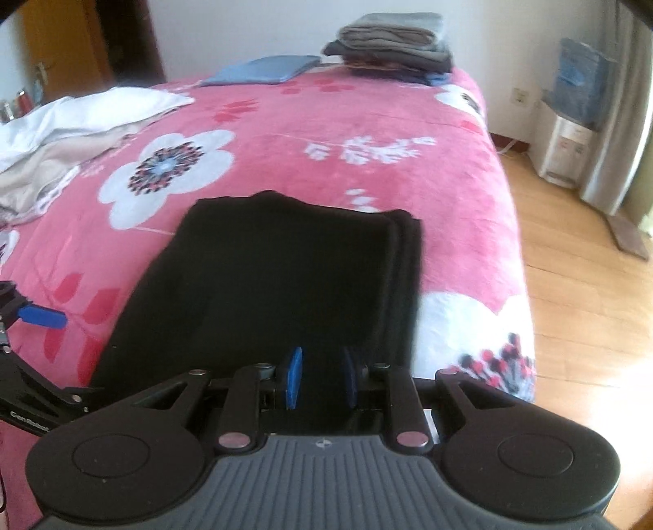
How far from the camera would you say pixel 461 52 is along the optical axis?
41.37 inches

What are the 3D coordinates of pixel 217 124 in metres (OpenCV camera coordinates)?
(-0.199, -0.281, 0.485)

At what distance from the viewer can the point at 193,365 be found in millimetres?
191

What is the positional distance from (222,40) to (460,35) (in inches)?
53.82

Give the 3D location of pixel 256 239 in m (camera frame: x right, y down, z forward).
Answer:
(-0.060, -0.031, 0.257)

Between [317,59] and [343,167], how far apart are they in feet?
2.101

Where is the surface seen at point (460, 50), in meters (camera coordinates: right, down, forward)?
(0.654, -1.091, 1.045)

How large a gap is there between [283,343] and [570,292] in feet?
3.322

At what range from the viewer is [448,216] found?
0.900ft

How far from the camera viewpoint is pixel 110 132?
47.8cm

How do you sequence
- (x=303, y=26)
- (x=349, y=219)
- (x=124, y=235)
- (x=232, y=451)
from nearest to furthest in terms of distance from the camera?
(x=232, y=451)
(x=349, y=219)
(x=124, y=235)
(x=303, y=26)

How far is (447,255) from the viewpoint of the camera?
24.5cm

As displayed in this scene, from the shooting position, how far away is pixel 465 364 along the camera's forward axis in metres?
0.188

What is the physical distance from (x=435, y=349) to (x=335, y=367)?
72mm

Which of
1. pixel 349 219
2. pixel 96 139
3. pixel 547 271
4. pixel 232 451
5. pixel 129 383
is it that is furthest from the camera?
pixel 547 271

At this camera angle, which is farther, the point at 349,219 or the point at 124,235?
the point at 124,235

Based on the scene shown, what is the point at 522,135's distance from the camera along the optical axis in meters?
1.222

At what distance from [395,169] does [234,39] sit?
176.9 centimetres

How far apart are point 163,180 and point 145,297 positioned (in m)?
0.222

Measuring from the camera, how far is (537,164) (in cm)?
115.6

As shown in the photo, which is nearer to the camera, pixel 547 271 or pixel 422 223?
pixel 422 223

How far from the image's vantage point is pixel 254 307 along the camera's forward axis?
0.217 metres

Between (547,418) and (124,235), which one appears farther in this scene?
(124,235)
